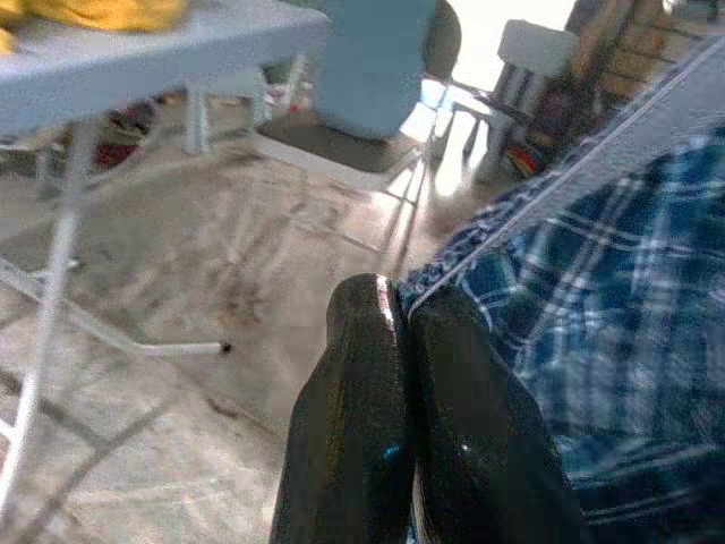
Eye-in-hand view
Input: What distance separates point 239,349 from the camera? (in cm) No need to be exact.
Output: Roughly 105 centimetres.
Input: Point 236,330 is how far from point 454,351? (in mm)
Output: Roughly 1080 millimetres in a straight line.
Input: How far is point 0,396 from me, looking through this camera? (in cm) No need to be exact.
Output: Roughly 86 centimetres.
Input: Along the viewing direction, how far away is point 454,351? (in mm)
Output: The camera is 69 millimetres from point 454,351.
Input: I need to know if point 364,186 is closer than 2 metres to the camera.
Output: Yes
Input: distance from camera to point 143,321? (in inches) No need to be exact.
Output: I'd estimate 42 inches.
